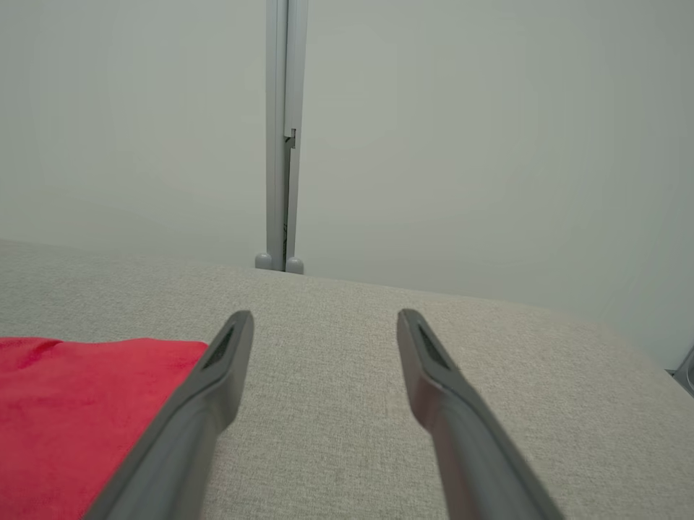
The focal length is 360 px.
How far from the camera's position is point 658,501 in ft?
0.720

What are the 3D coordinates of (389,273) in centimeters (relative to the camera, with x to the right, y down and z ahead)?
(9.3, 3.2, 81.2)

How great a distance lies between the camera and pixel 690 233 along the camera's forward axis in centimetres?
73.5

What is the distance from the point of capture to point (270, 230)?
795mm

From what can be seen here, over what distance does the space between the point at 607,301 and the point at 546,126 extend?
0.413 metres

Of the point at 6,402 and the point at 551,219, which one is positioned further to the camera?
the point at 551,219

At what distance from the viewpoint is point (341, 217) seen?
0.767m

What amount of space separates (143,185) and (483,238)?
0.740 metres

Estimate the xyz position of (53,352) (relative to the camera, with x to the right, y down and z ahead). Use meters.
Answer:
(-0.198, 0.062, 0.218)

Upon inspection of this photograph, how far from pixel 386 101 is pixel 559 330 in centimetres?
47.8

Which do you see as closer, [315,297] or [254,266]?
[315,297]

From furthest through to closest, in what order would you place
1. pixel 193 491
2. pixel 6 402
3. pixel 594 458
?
pixel 594 458 → pixel 6 402 → pixel 193 491

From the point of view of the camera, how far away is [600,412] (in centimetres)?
29.2

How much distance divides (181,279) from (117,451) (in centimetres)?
25.9

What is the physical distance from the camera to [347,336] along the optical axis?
33.4 cm

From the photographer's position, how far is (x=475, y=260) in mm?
786

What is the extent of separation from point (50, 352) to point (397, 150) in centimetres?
63.0

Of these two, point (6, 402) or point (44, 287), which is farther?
point (44, 287)

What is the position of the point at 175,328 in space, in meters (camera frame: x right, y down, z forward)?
(-0.154, 0.061, 0.305)

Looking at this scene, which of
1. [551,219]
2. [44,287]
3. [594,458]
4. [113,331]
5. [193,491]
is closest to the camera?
[193,491]

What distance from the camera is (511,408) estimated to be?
27.8 centimetres

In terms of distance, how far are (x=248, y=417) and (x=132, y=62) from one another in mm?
740

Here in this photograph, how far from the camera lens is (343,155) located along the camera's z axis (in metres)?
0.716
